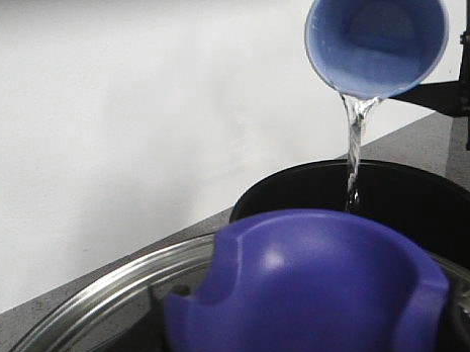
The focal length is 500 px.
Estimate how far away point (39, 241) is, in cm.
44.6
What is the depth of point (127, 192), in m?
0.488
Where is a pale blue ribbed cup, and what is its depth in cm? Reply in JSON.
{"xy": [377, 22], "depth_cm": 34.4}
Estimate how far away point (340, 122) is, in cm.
67.0
